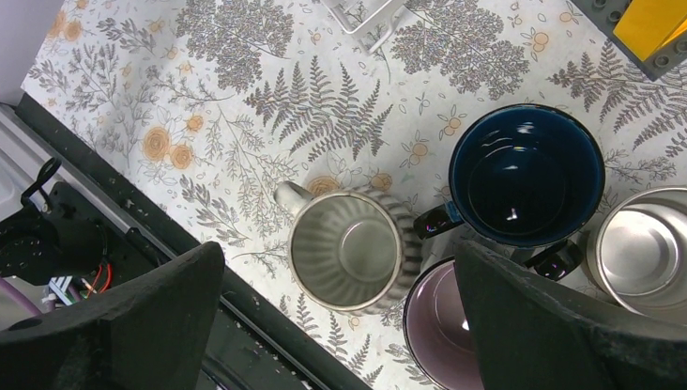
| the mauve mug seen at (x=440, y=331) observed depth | 29.8 cm. |
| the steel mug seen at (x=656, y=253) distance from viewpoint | 29.2 cm. |
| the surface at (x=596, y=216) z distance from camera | 30.5 cm. |
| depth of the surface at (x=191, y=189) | 43.5 cm. |
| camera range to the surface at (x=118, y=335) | 8.1 cm. |
